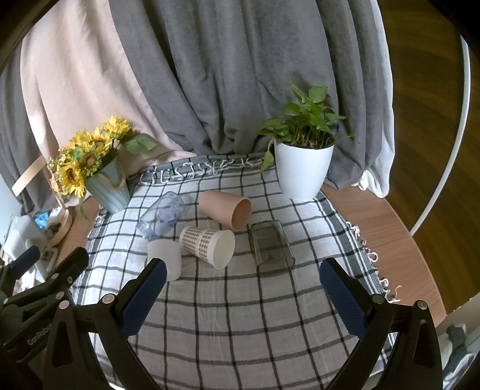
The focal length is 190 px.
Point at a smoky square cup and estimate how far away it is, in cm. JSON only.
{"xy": [271, 248], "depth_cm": 35.7}
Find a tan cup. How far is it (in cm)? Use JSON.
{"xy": [225, 209], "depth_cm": 36.4}
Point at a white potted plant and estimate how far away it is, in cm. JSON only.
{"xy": [303, 170], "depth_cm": 37.2}
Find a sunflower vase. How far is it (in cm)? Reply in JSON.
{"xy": [109, 190], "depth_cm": 42.0}
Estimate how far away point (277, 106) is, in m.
0.470
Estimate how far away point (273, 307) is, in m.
0.270
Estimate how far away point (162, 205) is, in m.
0.386
